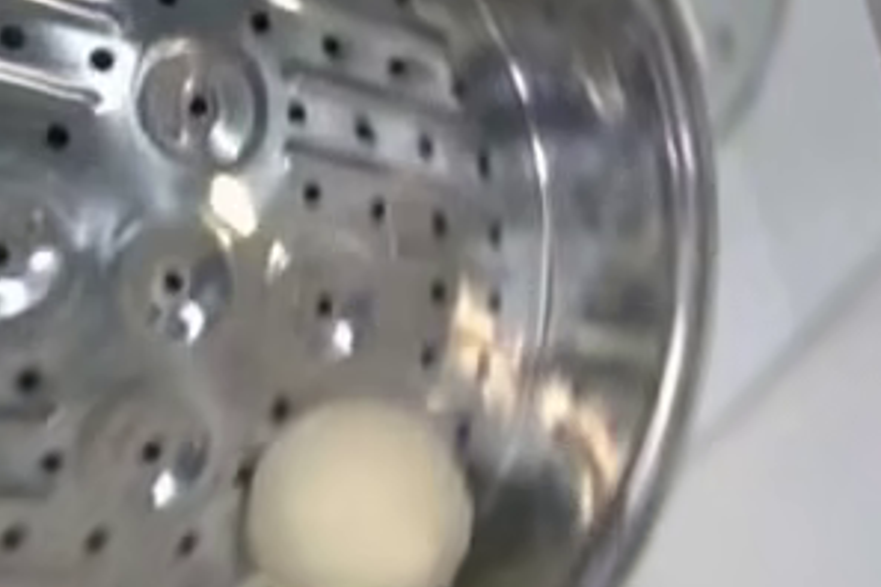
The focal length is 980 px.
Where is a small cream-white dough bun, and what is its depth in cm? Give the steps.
Pixel: (363, 496)
Opposite edges: (274, 444), (455, 573)
Size in pixels = sqrt((455 - 274)^2 + (573 - 444)^2) = 222 px
Real size ≈ 6.8 cm
Depth = focal length * real size / size in pixels = 980 * 6.8 / 222 = 30.0 cm
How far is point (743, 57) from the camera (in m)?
0.584
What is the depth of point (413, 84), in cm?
32.5
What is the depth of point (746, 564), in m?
0.536
